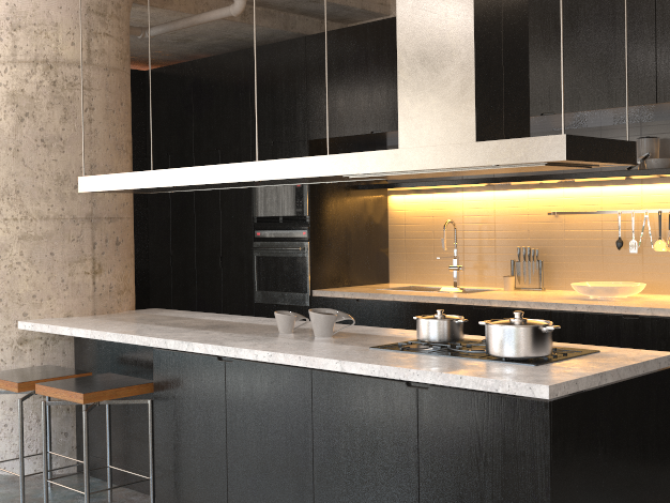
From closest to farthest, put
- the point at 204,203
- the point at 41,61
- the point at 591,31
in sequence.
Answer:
the point at 41,61
the point at 591,31
the point at 204,203

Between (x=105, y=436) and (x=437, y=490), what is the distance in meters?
2.69

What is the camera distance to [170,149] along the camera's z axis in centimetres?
893

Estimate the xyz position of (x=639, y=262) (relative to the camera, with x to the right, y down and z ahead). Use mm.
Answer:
(2177, 79, 6911)

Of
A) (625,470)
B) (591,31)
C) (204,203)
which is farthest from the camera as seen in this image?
(204,203)

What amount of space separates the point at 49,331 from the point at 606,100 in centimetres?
362

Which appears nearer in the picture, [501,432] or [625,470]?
[501,432]

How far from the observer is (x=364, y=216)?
822 cm

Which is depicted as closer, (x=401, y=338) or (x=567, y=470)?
(x=567, y=470)

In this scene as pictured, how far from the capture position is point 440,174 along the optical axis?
13.3 ft

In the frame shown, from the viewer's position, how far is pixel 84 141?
5.76 meters

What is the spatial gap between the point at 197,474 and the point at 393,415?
1261 millimetres

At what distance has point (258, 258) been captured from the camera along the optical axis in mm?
8153

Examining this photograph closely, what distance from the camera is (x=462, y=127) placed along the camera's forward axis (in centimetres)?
370

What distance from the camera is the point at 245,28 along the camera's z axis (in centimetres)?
799

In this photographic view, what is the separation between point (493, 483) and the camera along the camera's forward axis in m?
3.32

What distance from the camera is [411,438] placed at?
11.7 ft

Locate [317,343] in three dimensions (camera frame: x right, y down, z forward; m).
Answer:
(-0.08, 0.42, 4.34)

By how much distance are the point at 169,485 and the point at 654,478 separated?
7.26 ft

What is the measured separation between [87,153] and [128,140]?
43 centimetres

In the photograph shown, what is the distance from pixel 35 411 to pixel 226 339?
72.2 inches

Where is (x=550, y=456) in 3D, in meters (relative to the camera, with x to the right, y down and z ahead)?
(0.71, 0.67, 3.17)

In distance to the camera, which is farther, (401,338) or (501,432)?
(401,338)
